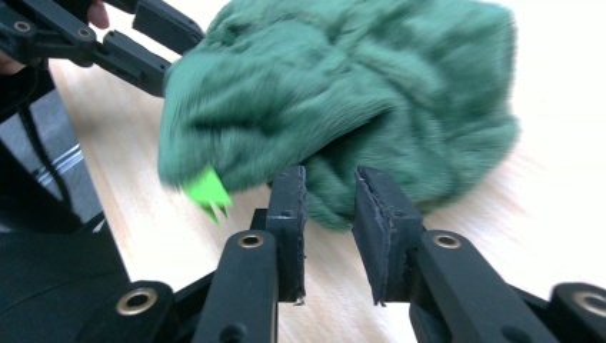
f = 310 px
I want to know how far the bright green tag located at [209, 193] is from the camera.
Estimated at 13.6 centimetres.

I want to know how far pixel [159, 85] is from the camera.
Estimated at 16.8 centimetres.

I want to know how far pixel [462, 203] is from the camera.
Estimated at 15.3 centimetres.

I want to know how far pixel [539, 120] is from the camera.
Estimated at 16.7 centimetres.

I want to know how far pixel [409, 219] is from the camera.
Estimated at 7.1 centimetres.

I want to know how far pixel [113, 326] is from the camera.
Estimated at 5.0 centimetres.

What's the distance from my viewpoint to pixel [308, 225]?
Approximately 16.7 centimetres.

